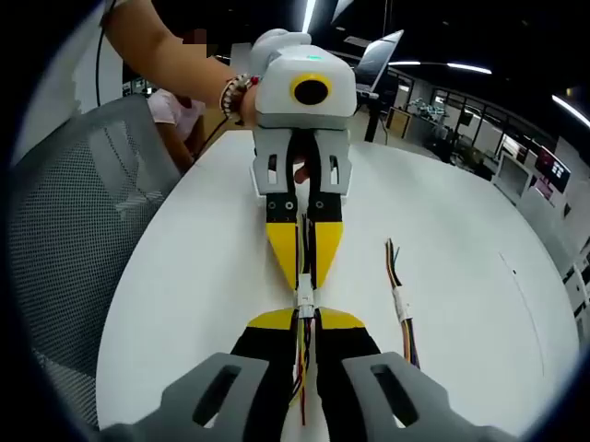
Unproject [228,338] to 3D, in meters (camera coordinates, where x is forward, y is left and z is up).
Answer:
(0.120, 0.055, -0.085)

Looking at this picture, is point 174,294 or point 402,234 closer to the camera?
point 174,294

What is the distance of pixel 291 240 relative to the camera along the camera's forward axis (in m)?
0.13

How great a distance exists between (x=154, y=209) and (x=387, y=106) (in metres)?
6.17

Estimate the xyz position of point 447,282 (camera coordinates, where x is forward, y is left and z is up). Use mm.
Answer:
(176, -172, -69)

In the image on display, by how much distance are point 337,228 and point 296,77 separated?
0.358ft

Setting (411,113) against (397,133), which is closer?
(411,113)

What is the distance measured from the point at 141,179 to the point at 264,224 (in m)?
0.21

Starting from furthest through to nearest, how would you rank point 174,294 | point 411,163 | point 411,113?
1. point 411,113
2. point 411,163
3. point 174,294

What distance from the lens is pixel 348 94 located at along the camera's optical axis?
0.371ft

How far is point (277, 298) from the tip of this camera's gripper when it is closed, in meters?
0.04

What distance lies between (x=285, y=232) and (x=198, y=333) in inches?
4.13

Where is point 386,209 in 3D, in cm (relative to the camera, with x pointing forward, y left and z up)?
(26.9, -12.5, 2.1)

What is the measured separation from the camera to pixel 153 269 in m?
0.15

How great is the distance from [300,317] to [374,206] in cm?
20.2

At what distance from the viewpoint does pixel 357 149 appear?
46.4cm

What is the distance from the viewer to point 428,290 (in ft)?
0.55

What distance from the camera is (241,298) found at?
147 mm

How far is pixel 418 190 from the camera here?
1.118 ft

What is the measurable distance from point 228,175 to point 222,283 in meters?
0.19

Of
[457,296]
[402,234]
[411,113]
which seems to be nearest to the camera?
[457,296]

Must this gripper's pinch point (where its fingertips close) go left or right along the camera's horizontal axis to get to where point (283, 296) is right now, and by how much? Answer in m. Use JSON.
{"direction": "left", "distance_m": 0.027}

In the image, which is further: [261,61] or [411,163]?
[411,163]

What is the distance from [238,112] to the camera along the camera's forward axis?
0.19 metres

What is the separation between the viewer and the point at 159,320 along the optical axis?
11.5 cm

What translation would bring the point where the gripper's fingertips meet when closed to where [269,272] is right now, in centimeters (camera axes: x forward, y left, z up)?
(4.3, 4.0, 1.2)

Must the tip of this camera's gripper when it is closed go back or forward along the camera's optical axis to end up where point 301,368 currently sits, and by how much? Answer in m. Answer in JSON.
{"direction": "back", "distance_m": 0.021}
